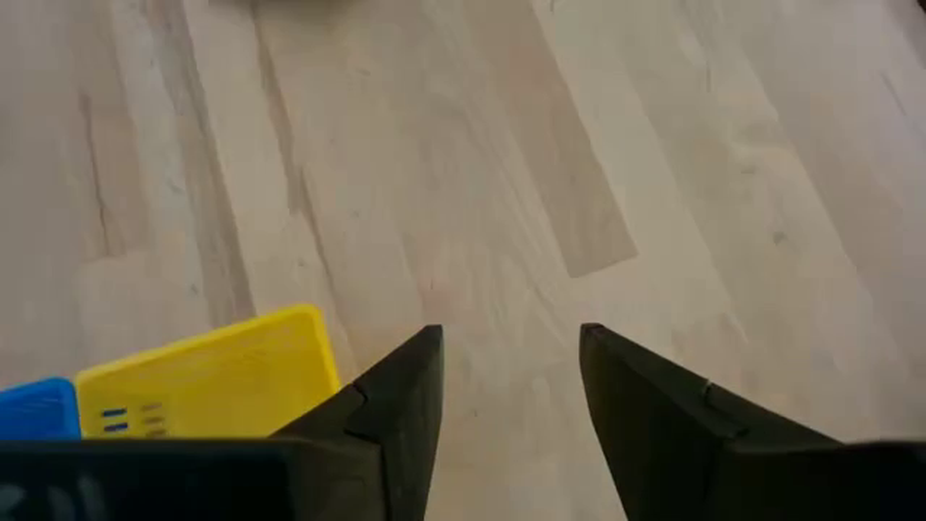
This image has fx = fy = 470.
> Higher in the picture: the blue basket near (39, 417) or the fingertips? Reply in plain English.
The fingertips are higher in the picture.
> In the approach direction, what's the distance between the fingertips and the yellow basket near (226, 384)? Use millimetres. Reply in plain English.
Looks like 122 millimetres.
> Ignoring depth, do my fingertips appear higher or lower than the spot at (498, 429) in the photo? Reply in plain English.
In the photo, the fingertips appear higher than the spot at (498, 429).
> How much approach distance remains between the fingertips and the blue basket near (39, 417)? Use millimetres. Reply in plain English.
Estimated 81 millimetres.
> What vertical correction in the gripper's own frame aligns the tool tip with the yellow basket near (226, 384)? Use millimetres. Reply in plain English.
The up/down move of the end effector in its own frame that lines it up with the yellow basket near (226, 384) is 96 millimetres down.
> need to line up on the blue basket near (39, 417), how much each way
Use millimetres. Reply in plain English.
Correction is 207 millimetres to the left and 86 millimetres down.
